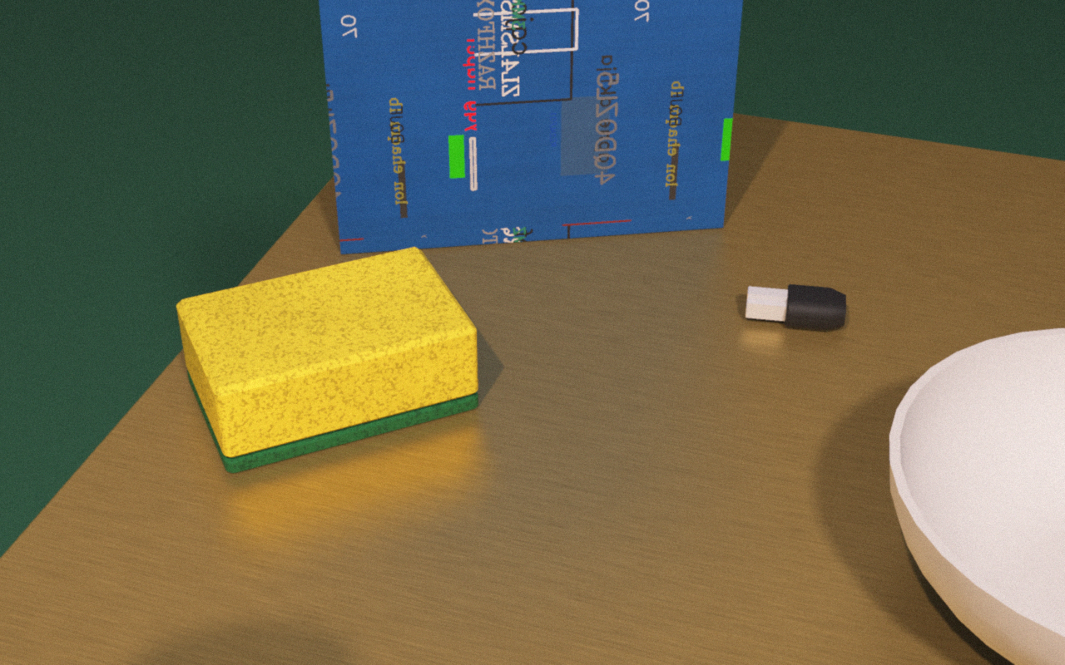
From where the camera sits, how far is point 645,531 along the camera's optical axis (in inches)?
18.79

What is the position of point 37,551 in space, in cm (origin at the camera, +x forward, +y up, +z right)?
(47.0, -6.9, -15.5)

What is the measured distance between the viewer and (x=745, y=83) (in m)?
2.190

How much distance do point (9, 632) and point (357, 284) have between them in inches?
6.48

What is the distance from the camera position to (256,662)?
1.418ft

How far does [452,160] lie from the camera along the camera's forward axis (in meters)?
0.591

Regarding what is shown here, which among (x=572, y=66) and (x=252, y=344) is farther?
(x=572, y=66)

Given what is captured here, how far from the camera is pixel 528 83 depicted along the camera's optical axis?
0.576 meters

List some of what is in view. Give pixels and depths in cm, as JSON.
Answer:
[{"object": "plug", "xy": [799, 306], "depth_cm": 56.1}]

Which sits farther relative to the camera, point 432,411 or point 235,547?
point 432,411

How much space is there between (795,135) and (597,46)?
15.8cm

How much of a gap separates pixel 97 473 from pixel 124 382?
1.141 metres

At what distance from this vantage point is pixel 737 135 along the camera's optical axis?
2.279ft

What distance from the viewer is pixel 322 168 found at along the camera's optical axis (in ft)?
6.508

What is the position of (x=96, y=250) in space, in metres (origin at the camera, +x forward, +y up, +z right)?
(1.818, 0.099, -0.528)

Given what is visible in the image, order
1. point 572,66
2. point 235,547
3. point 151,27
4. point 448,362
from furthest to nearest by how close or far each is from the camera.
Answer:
1. point 151,27
2. point 572,66
3. point 448,362
4. point 235,547

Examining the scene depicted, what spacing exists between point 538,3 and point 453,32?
0.033 meters

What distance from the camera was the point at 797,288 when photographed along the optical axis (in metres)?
0.568
